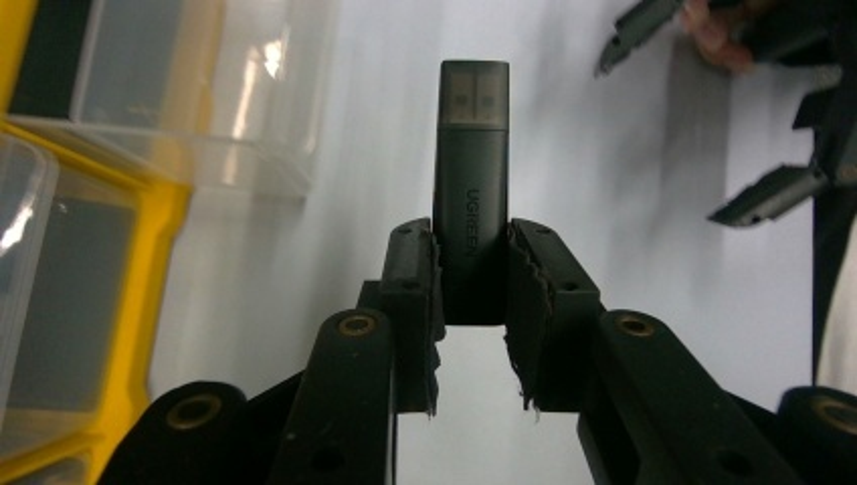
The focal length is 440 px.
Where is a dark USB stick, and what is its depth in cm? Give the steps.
Position in the image: (471, 164)
Opposite edges: (468, 324), (472, 61)
Size in the image = √((472 − 468)² + (324 − 61)²) = 263 px
Real size ≈ 5.4 cm
Distance from the camera = focal length × real size ÷ size in the image = 440 × 5.4 ÷ 263 = 9.0 cm
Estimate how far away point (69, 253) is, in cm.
18.4
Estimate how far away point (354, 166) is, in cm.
25.3
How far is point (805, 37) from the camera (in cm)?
22.5
